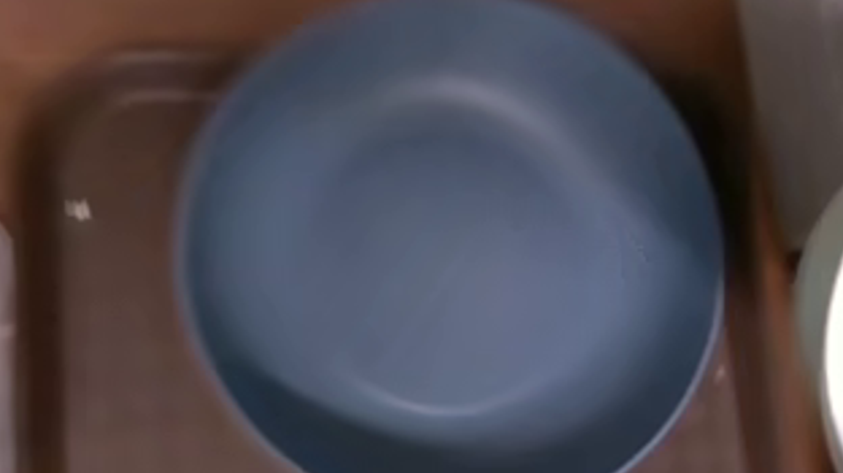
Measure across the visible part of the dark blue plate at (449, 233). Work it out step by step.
Actual size ≈ 19.8 cm
Edges: (238, 406), (668, 106)
Size in the image = √((668 − 238)² + (406 − 106)²) = 524 px
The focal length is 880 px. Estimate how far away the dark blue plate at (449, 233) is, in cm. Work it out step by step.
Depth = focal length × actual size / size in the image = 880 × 19.8 / 524 = 33.3 cm
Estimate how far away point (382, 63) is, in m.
0.346
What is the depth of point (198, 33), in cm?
36.2
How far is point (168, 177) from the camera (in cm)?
35.0
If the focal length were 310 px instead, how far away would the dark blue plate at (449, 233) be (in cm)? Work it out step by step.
Depth = focal length × actual size / size in the image = 310 × 19.8 / 524 = 11.7 cm
